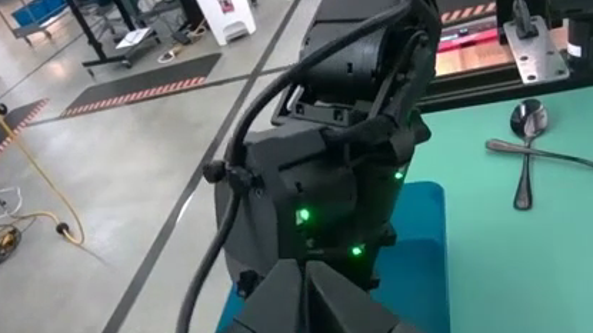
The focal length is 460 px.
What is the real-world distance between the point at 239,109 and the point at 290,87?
2603mm

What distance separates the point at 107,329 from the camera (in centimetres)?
171.6

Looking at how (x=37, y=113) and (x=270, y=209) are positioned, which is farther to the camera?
(x=37, y=113)

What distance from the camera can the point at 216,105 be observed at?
9.911 feet

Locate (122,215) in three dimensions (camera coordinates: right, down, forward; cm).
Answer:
(-91.0, 25.3, 233.7)

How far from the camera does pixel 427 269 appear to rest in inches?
17.46

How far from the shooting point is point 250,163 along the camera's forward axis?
0.807 feet

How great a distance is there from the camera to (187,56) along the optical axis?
12.775 feet

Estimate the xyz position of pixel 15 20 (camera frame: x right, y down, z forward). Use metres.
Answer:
(-3.441, -1.785, 5.489)

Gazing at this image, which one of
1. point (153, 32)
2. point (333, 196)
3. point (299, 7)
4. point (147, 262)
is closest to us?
point (333, 196)

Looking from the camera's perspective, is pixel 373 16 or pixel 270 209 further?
pixel 373 16

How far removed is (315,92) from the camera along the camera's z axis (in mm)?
292

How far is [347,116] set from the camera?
10.69 inches

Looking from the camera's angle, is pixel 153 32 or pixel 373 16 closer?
pixel 373 16

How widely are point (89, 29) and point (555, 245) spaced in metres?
4.522

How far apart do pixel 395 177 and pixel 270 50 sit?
3270 millimetres

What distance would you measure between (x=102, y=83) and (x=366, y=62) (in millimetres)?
4273

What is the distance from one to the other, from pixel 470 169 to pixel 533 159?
6.3cm

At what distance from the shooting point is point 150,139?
2922mm

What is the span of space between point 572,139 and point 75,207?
8.418 feet

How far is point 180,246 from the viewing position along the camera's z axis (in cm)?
199.0

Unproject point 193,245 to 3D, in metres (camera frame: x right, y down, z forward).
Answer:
(-0.450, 0.342, 1.971)

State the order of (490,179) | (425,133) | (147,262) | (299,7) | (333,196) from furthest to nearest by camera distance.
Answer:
(299,7), (147,262), (490,179), (425,133), (333,196)
